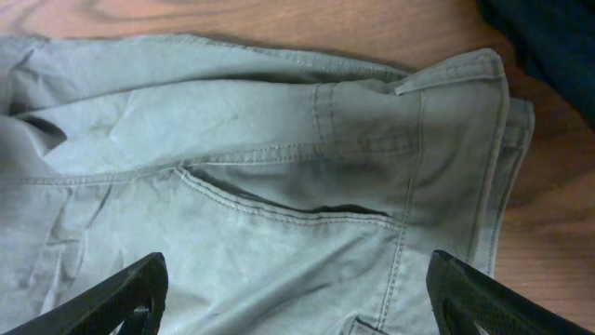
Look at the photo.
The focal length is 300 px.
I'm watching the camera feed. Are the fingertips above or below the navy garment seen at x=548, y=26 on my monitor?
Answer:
below
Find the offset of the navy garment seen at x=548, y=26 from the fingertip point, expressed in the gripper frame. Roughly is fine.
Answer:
right 0.14 m, up 0.07 m, forward 0.11 m
